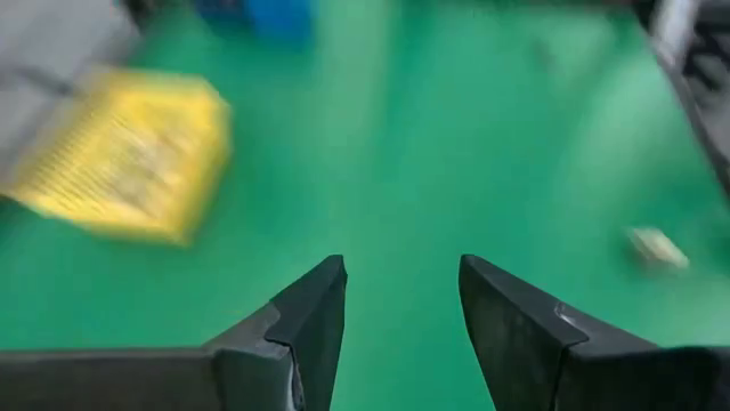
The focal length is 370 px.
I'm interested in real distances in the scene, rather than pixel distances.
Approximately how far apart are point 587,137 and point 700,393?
1.576 ft

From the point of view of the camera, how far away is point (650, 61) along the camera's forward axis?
53.7cm

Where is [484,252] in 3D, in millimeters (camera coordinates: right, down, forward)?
(110, 42, 353)

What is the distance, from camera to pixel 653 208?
0.387 metres

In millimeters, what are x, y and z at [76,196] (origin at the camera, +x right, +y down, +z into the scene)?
(-259, -11, 324)

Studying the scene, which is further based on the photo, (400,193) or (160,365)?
(400,193)

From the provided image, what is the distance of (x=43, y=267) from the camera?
0.328 meters

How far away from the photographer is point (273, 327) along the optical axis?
65 millimetres

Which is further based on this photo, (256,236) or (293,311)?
(256,236)

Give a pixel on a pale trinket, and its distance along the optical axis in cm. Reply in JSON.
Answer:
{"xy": [657, 247], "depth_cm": 33.9}

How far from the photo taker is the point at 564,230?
1.210 feet

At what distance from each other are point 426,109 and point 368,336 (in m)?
0.290

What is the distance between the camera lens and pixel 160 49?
0.517 metres

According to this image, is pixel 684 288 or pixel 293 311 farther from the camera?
pixel 684 288

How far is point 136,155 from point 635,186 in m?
0.530

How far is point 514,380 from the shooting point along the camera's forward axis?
0.242 ft

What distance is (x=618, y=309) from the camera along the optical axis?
1.070ft

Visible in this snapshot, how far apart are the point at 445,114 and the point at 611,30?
36.3 centimetres
